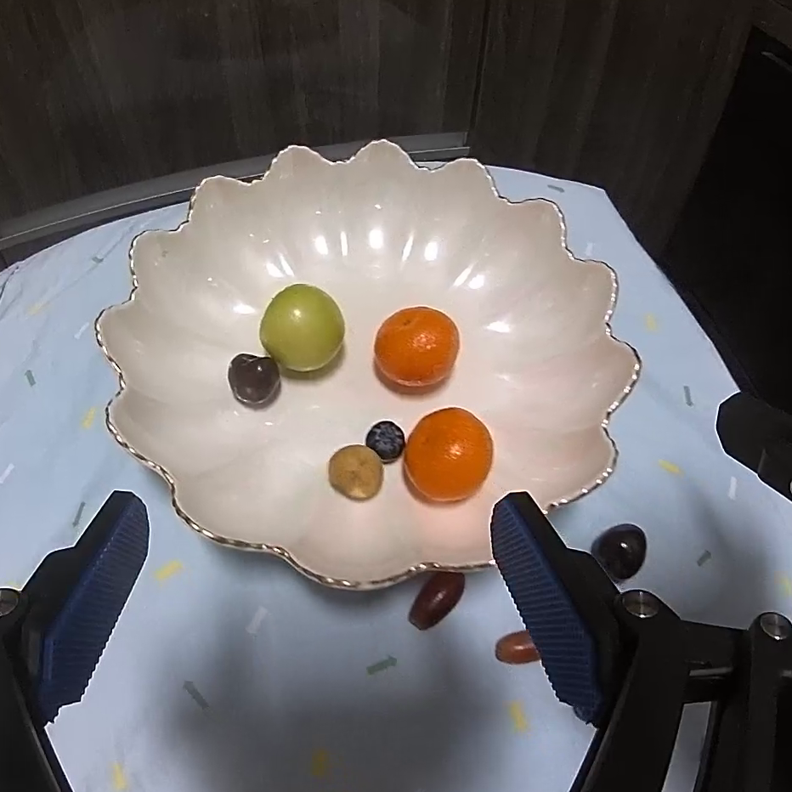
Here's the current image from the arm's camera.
Input: Planning a pinch grasp: is the green fruit at pixel x=304, y=325 narrower than the 10 centimeters finger gap? Reply YES or NO.
Output: YES.
Input: Which one is farther, camera-wise: the scalloped white bowl or the green fruit at pixel x=304, y=325? Tell me briefly.
Output: The scalloped white bowl, I'd say.
Input: how far is the scalloped white bowl at pixel x=389, y=233 from the green fruit at pixel x=304, y=325 in real life
Tell me briefly.
Output: About 11.5 centimeters, straight-line.
